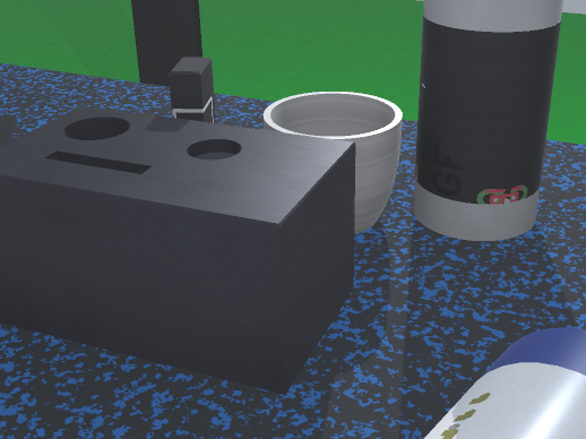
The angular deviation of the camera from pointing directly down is 63 degrees.
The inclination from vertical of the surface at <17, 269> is 0 degrees.
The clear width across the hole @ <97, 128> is 0.8 in.
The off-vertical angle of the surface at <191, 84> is 0 degrees.
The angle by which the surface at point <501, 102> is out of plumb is 0 degrees.
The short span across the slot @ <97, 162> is 0.2 in.
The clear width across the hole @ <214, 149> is 0.6 in.
